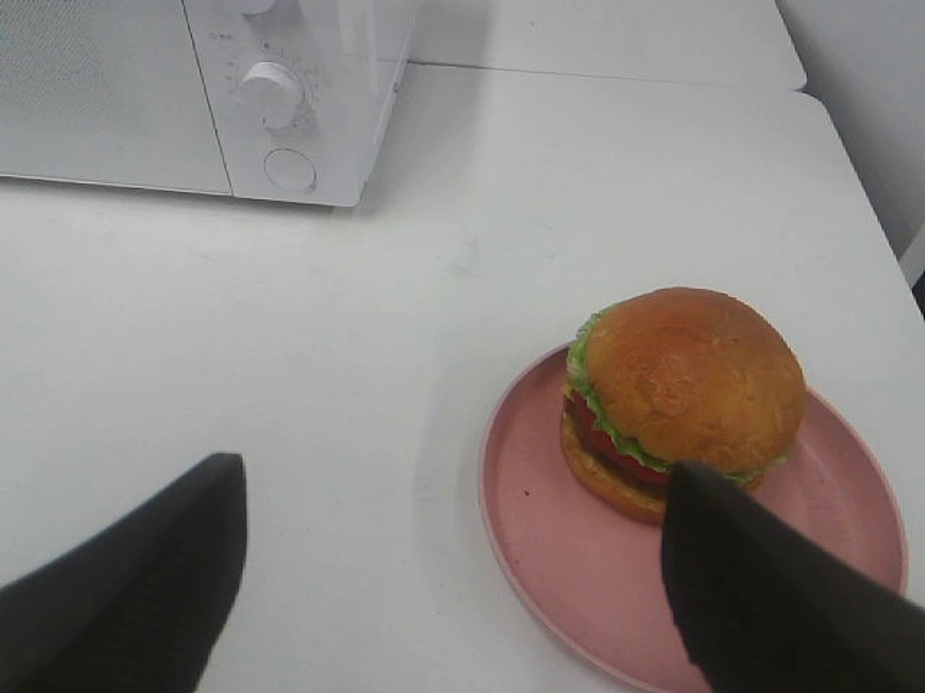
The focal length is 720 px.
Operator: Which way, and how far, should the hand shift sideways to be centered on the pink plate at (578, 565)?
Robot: Right by 6.0 centimeters
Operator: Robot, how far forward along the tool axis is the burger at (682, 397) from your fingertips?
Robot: Approx. 18.3 centimeters
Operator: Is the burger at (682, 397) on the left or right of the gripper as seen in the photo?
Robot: Right
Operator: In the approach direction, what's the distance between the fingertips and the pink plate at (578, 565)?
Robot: Approx. 18.7 centimeters
